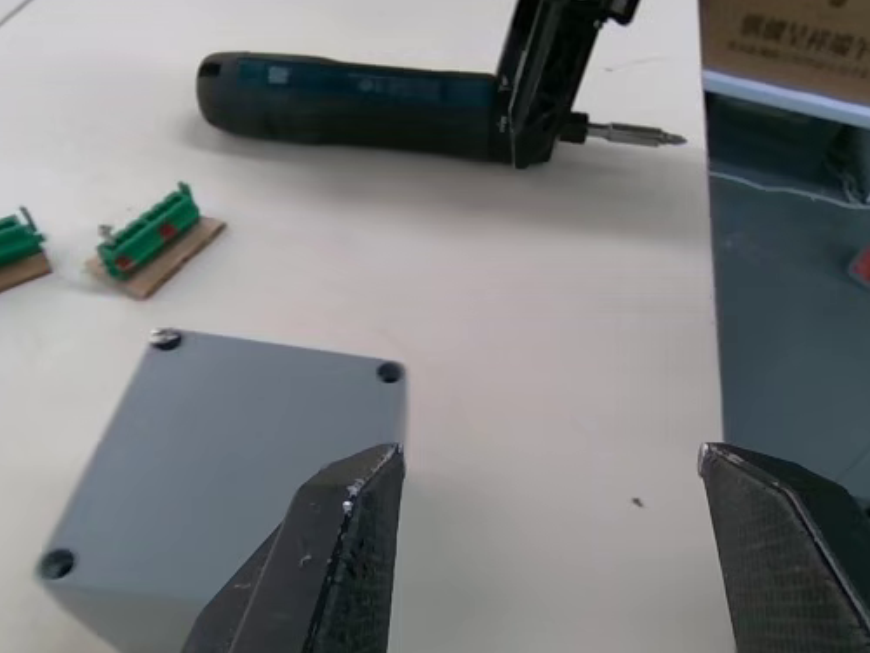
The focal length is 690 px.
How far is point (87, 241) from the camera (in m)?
0.285
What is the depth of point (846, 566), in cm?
6.4
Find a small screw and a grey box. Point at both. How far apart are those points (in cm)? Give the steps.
Small screw: at (164, 338), depth ~ 18.8 cm
Grey box: at (227, 422), depth ~ 17.6 cm
Gap in the image plane ~ 3.2 cm
Depth gap = 18.8 - 17.6 = 1.2 cm
Distance = sqrt(gap in the image plane**2 + depth gap**2) = sqrt(3.2**2 + 1.2**2) = 3.4 cm
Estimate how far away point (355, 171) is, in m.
0.332
